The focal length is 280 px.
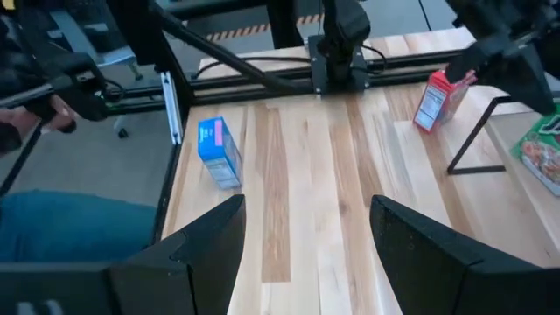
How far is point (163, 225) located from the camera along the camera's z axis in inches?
20.64

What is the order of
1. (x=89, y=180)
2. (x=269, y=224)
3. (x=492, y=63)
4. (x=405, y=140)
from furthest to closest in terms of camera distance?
(x=89, y=180) > (x=405, y=140) > (x=269, y=224) > (x=492, y=63)

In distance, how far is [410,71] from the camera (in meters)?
0.648

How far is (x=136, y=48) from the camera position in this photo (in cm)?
54.9

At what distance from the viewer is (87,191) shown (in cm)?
165.0

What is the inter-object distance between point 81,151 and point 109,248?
5.066ft

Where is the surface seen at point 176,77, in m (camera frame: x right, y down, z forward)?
(-0.237, -0.180, 0.617)

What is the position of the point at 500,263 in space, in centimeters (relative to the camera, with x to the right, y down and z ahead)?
(4.5, 2.2, 5.8)

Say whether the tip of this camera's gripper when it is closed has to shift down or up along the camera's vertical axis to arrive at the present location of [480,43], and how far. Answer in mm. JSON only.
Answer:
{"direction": "up", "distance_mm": 133}

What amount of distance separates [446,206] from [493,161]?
0.438ft

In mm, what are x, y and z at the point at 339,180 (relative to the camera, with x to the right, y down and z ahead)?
(104, 39, 531)

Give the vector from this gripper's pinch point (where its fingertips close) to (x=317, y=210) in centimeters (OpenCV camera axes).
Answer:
(4.7, 7.2, 39.4)

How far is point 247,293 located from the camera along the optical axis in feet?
1.446

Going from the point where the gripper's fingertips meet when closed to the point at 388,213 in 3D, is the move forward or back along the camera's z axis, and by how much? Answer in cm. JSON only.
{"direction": "back", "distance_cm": 1.9}

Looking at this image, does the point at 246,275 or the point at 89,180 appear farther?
the point at 89,180

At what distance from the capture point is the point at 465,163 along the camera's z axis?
515mm

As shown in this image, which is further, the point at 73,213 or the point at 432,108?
the point at 73,213

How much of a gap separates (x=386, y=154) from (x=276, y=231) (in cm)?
25.6

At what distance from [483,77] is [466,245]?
1.073 feet

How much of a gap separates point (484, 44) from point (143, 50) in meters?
0.560

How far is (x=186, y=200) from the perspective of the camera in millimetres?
547

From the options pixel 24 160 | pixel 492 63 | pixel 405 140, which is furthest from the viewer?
pixel 24 160

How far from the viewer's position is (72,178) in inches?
67.70

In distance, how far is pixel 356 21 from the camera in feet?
1.740

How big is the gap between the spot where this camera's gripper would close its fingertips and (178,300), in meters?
0.064

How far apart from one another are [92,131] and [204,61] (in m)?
1.591
